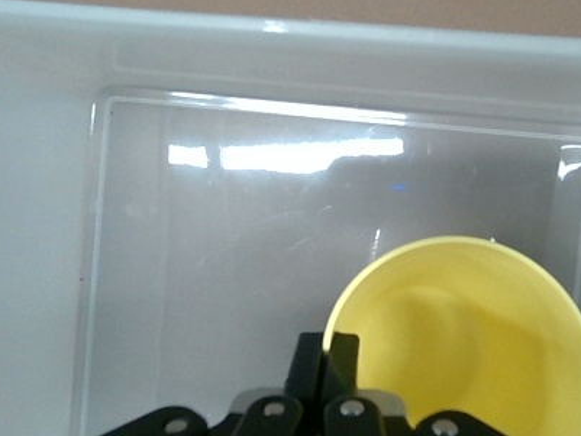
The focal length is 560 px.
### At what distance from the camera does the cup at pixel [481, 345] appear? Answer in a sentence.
Its depth is about 21.2 cm.

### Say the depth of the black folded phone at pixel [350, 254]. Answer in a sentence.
I don't see any black folded phone in this image.

